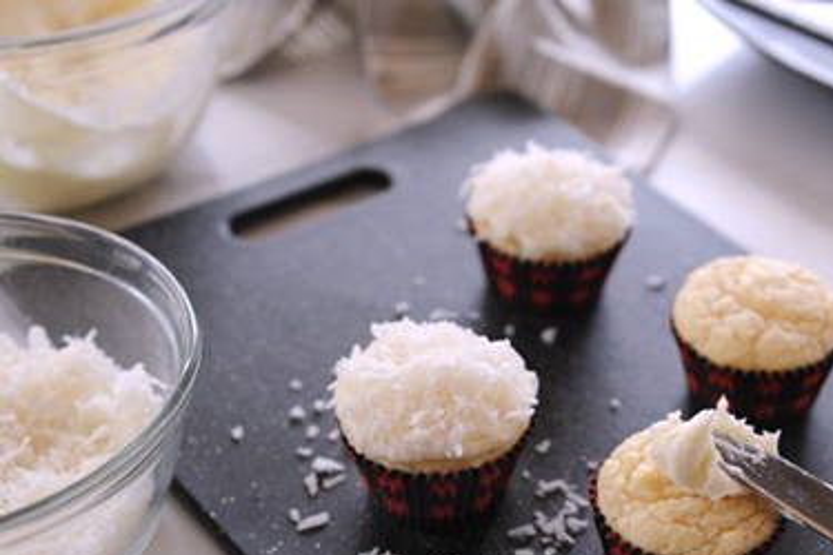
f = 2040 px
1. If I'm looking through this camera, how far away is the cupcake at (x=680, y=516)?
69.7 centimeters.
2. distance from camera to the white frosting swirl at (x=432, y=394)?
71.5 centimeters.
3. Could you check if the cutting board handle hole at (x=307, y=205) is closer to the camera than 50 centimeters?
No.
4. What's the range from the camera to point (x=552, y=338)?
84.3 centimeters.
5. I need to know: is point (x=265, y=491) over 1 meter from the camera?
No.
